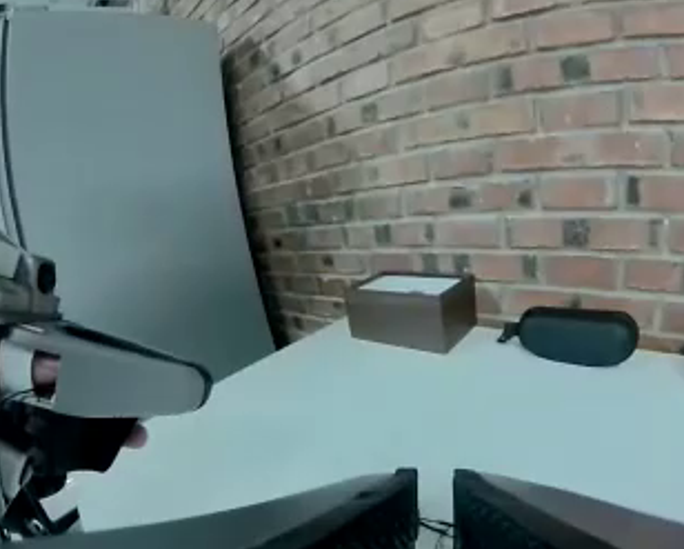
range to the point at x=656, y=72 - 27.3 centimetres
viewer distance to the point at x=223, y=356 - 83.9 centimetres
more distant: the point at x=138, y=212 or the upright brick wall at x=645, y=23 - the point at x=138, y=212
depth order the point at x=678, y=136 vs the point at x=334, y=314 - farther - the point at x=334, y=314
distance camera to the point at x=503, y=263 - 49.7 centimetres
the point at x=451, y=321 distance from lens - 48.8 centimetres
